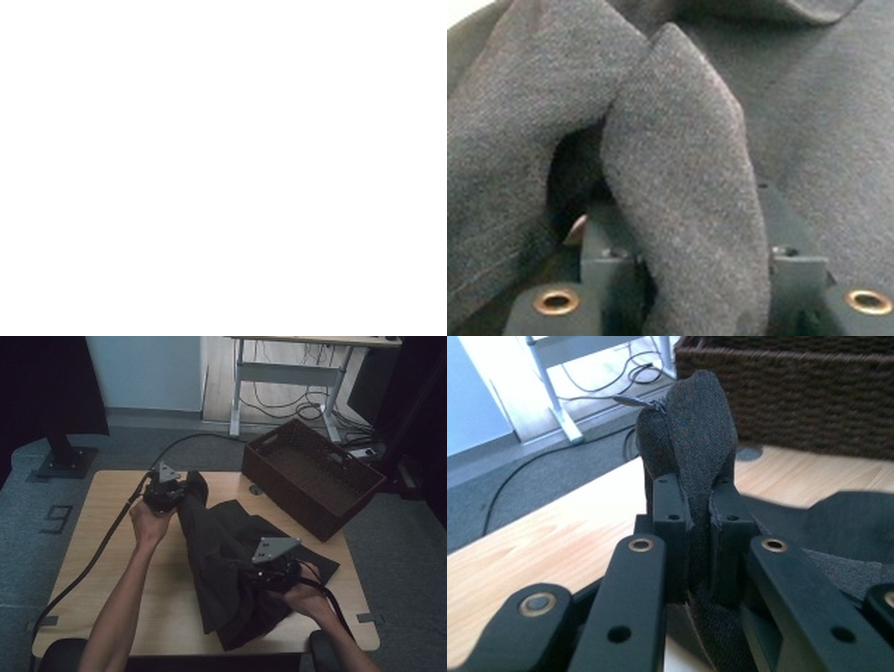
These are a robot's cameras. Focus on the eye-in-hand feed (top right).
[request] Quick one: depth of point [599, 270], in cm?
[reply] 7.7 cm.
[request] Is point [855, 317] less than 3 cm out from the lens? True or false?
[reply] False.
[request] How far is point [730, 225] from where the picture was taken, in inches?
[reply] 3.2 in.
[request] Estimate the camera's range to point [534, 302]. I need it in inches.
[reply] 2.7 in.
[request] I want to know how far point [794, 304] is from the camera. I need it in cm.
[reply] 8.1 cm.
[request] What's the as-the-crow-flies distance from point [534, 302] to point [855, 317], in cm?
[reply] 4.2 cm.
